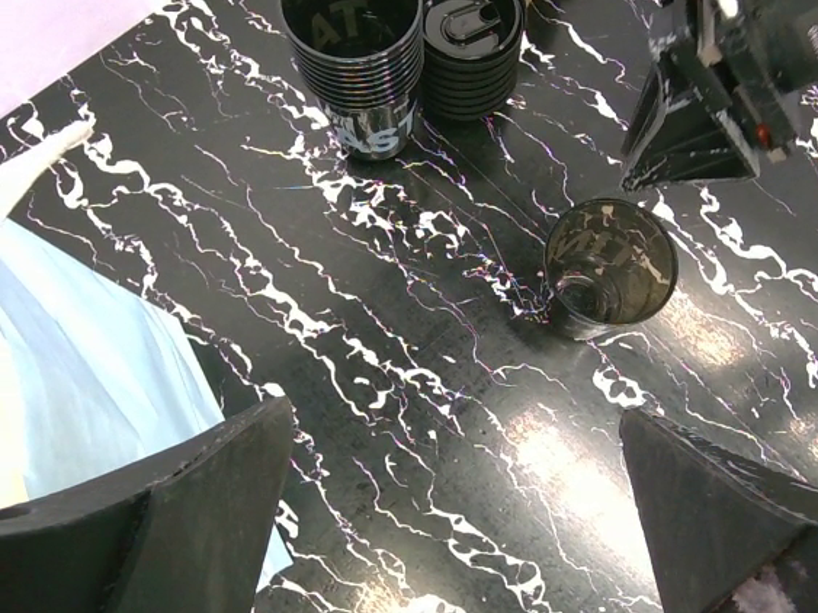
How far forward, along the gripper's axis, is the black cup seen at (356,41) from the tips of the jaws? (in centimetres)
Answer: Close to 36.1 centimetres.
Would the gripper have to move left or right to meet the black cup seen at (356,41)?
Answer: The answer is left.
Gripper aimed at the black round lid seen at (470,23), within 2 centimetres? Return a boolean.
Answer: false
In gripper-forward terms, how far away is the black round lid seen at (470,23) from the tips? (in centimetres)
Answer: Still 38.3 centimetres.
